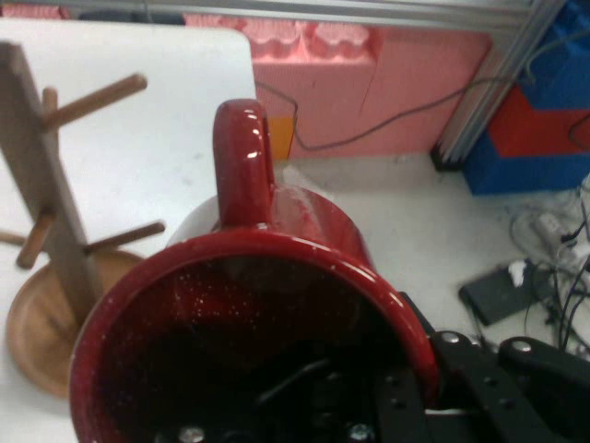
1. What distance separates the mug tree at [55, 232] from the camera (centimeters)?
The camera is 36.0 cm from the mug tree at [55, 232].
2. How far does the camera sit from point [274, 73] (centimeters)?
I'd say 117.7 cm.
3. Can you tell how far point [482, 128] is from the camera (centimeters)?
The camera is 137.1 cm from point [482, 128].
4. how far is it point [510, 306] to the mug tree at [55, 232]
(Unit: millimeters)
I get 1119 mm.
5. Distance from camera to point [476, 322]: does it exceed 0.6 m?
yep
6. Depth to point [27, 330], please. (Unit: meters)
Somewhere near 0.496 m.
